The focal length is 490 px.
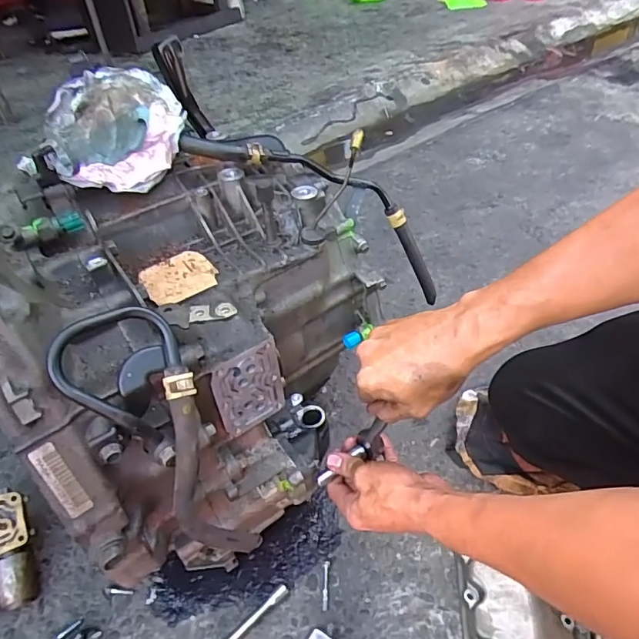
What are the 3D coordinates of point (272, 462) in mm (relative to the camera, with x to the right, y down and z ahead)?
(-47, 143, 487)

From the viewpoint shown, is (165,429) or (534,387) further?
(534,387)

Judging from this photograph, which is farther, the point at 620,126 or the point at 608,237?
the point at 620,126

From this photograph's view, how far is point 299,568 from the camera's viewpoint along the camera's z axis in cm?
57.5

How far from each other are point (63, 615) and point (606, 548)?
0.571 meters

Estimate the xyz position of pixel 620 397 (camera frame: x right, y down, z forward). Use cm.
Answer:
(29.7, 7.7, 47.9)

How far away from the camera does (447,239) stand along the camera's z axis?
1.016 metres

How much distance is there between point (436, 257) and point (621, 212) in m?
0.636

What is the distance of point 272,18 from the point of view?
2.244 metres

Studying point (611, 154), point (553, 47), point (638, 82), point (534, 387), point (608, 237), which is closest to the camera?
point (608, 237)

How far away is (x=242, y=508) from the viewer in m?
0.505

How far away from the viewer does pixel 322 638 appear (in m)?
0.491

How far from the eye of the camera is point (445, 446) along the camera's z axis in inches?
26.39

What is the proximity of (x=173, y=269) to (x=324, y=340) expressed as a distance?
0.204m

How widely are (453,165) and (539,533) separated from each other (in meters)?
1.102

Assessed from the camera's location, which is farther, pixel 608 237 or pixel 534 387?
pixel 534 387

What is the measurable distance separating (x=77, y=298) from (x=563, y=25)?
252.0 cm

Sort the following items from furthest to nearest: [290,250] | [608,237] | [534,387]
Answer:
[534,387] > [290,250] > [608,237]

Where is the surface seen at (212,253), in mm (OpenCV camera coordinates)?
(-105, -65, 480)

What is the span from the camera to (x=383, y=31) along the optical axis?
2.084 meters

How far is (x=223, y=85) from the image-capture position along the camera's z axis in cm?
165.2

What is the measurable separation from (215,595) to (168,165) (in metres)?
0.475

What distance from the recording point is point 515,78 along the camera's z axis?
5.928 ft
